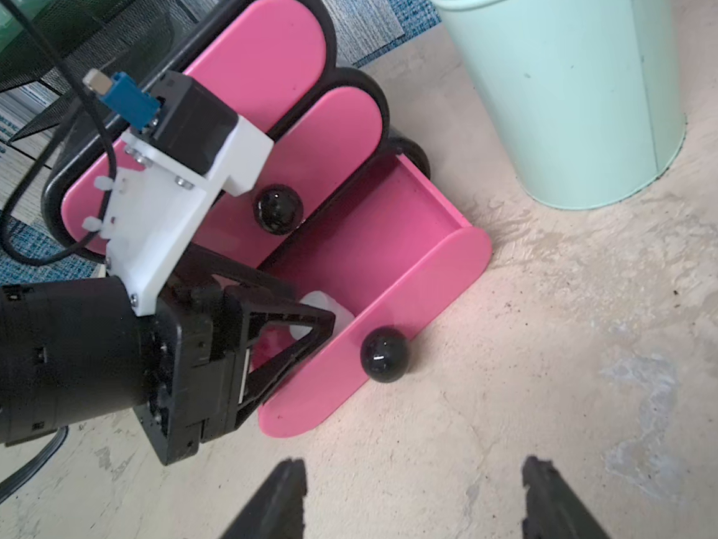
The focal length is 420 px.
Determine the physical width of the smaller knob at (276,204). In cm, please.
3.0
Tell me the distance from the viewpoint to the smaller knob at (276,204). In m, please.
0.265
